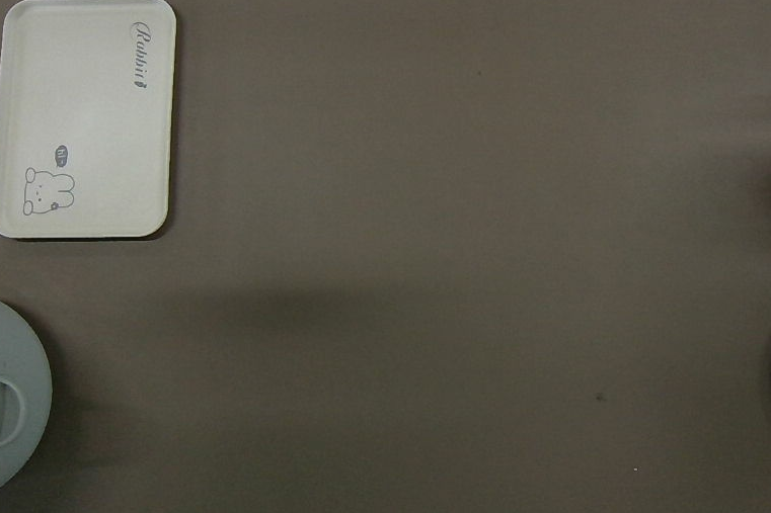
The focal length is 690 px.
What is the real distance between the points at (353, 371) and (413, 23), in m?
0.44
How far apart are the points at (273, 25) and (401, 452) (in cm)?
55.8
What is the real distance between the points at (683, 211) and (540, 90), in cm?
23.4
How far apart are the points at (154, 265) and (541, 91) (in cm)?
52.5
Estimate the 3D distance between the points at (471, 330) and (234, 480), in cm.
33.1
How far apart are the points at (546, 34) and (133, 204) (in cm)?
55.7
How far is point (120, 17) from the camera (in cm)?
88.4
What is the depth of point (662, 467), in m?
0.82
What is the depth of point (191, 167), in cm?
86.5
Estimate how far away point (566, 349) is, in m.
0.84
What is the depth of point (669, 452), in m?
0.83
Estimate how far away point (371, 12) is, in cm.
88.9
